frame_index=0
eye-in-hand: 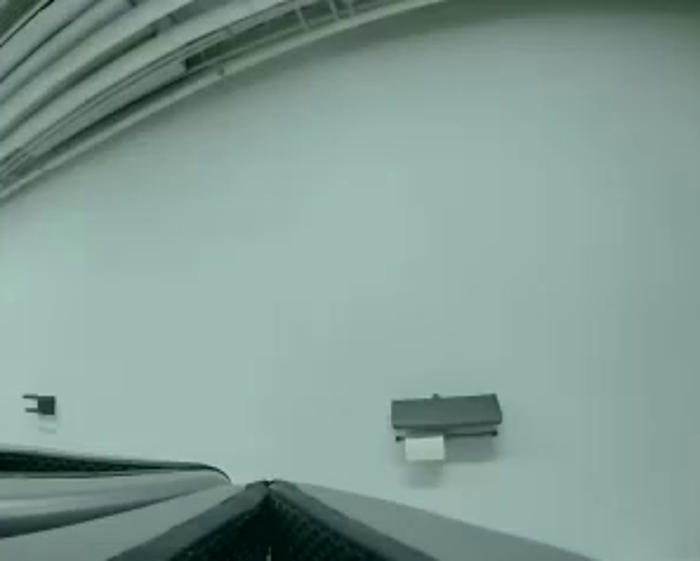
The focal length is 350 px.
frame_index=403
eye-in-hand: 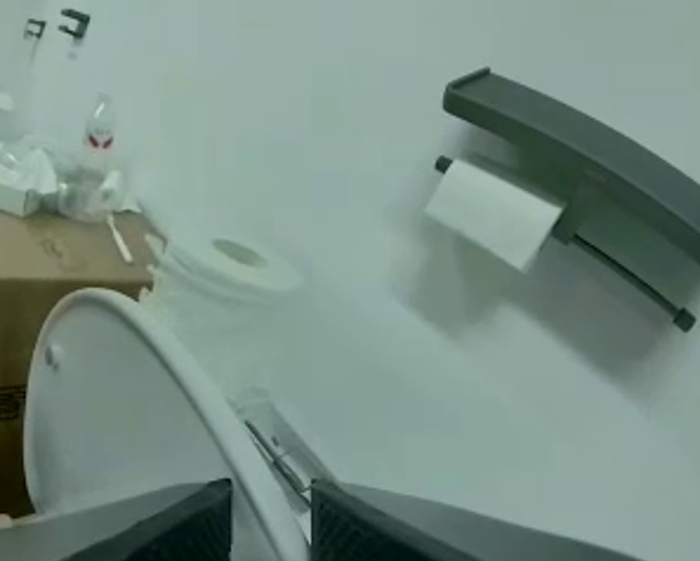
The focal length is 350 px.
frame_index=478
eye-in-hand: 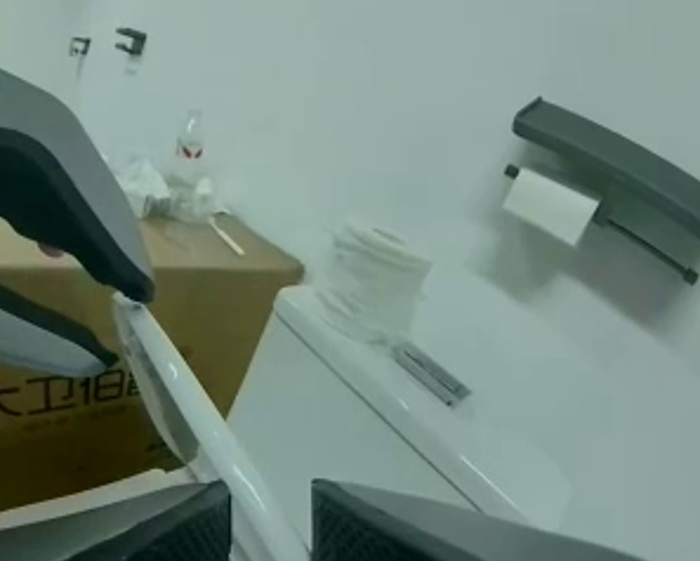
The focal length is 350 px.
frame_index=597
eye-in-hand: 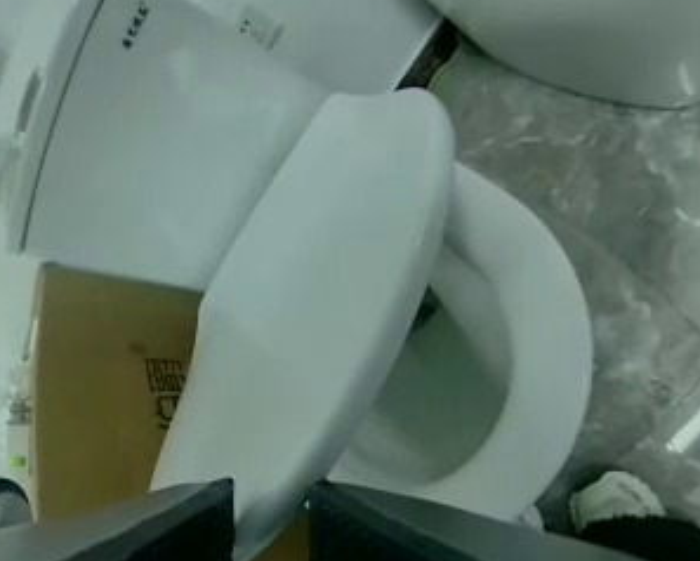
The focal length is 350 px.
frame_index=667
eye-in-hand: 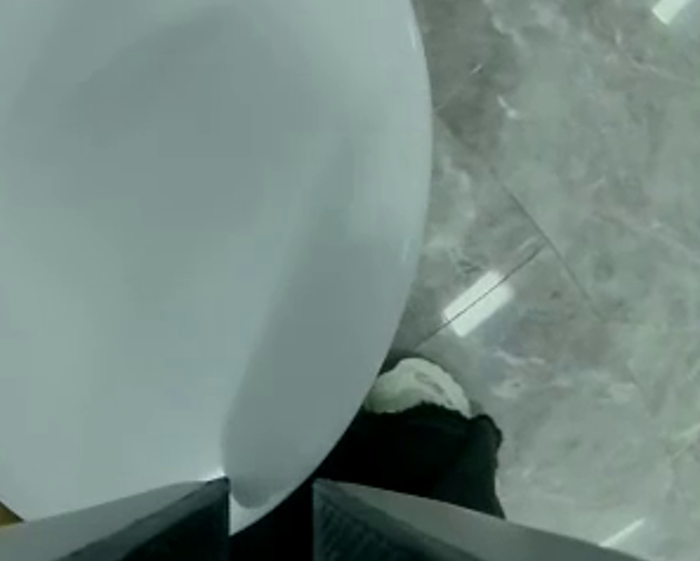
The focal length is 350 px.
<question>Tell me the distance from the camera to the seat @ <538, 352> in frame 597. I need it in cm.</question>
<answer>About 24.2 centimeters</answer>
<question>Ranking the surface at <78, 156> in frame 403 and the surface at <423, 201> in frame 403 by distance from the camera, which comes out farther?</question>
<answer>The surface at <78, 156> in frame 403</answer>
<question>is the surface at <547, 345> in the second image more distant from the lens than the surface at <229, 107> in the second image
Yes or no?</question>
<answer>No</answer>
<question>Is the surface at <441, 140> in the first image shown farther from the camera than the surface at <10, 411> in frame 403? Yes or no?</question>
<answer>Yes</answer>
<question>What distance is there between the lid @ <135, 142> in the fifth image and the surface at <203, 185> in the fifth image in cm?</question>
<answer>About 3.5 centimeters</answer>
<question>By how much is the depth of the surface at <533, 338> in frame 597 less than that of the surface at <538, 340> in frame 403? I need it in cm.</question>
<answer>9.9 centimeters</answer>
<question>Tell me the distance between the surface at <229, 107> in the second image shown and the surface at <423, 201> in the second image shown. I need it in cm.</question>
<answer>About 38.4 centimeters</answer>
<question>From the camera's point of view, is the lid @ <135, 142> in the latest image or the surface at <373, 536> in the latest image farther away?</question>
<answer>The lid @ <135, 142> in the latest image</answer>
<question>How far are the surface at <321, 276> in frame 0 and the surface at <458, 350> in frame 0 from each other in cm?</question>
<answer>About 46.7 centimeters</answer>
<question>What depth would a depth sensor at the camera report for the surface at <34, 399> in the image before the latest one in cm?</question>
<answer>About 36.0 centimeters</answer>
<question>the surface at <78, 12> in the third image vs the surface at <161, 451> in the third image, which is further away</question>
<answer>The surface at <78, 12> in the third image</answer>
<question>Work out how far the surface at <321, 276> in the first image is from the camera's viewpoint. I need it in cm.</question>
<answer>About 113.5 centimeters</answer>
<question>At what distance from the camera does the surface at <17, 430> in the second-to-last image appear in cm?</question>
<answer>About 45.5 centimeters</answer>
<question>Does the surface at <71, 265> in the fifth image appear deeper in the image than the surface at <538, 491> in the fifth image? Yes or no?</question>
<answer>No</answer>
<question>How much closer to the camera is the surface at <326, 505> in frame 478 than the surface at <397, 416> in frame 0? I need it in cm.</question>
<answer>83.1 centimeters</answer>
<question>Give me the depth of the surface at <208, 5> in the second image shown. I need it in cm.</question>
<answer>About 60.7 centimeters</answer>
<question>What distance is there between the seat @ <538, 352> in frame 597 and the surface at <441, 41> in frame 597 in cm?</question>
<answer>About 84.1 centimeters</answer>
